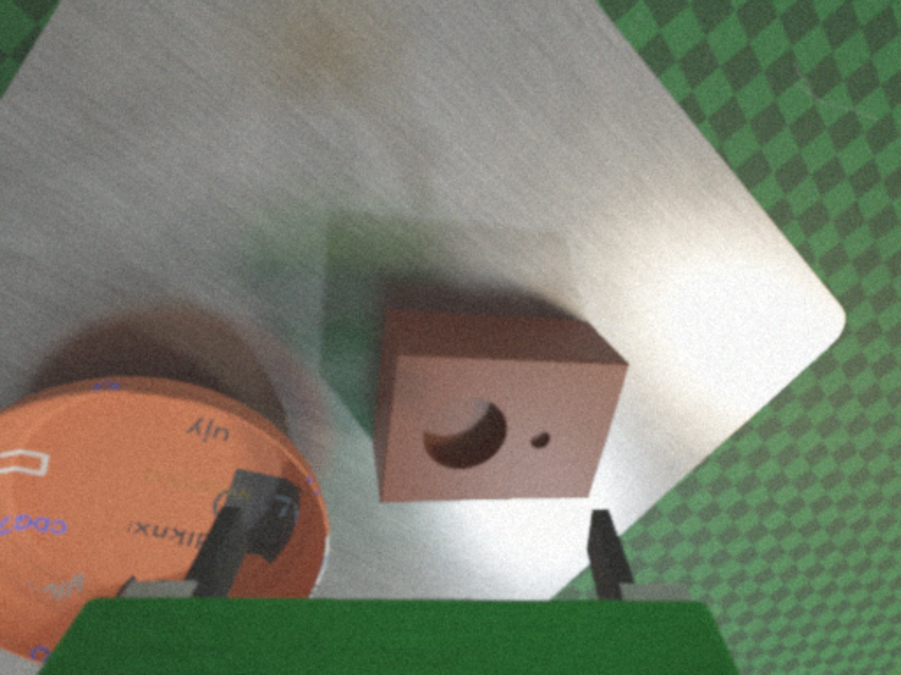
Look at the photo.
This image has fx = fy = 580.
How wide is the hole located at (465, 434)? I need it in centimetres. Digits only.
3

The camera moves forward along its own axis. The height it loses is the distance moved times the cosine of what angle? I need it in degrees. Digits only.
28

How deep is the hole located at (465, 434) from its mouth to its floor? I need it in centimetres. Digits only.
1

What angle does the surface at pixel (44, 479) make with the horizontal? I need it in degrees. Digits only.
0

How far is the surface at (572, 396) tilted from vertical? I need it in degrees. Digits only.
90

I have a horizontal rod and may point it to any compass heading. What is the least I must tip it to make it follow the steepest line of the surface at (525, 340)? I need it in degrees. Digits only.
90

